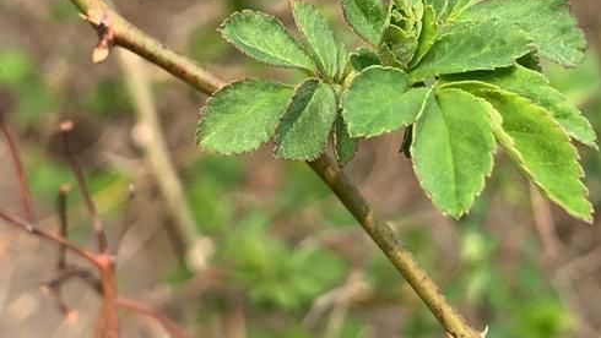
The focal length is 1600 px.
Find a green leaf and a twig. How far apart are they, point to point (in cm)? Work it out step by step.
Green leaf: at (536, 96), depth: about 19.1 cm
Twig: at (163, 163), depth: about 41.6 cm
Gap in the image plane: about 8.0 cm
Depth gap = 41.6 - 19.1 = 22.5 cm
Distance = sqrt(gap in the image plane^2 + depth gap^2) = sqrt(8.0^2 + 22.5^2) = 23.9 cm
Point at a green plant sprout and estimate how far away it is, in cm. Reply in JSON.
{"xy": [421, 66], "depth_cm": 19.6}
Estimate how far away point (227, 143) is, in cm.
19.6
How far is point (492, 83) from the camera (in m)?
0.19
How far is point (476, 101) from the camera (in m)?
0.19
